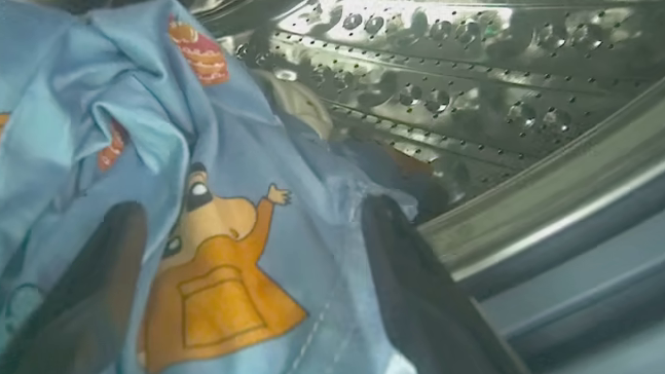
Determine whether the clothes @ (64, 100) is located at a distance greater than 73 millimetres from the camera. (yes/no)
yes
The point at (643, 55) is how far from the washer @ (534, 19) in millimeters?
Looks like 57 millimetres.
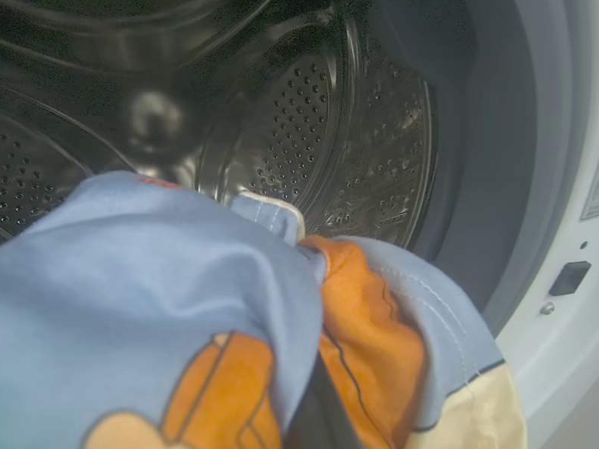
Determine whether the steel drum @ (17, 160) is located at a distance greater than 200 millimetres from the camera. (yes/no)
yes
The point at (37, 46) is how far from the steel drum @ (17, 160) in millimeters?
Looks like 128 millimetres.
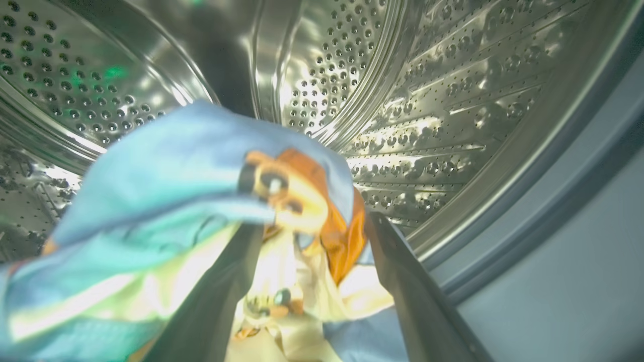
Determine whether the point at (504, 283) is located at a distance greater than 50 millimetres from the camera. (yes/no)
yes
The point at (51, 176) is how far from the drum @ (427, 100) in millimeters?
Looks like 441 millimetres.
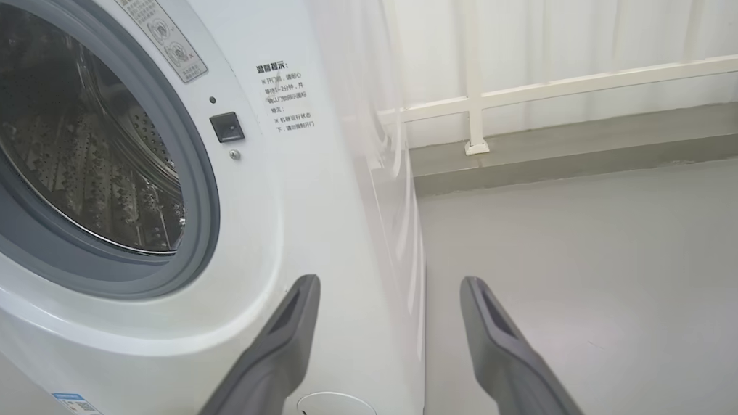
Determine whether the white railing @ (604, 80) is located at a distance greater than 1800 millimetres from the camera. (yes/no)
no
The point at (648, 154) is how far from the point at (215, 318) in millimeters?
Looks like 1159 millimetres.
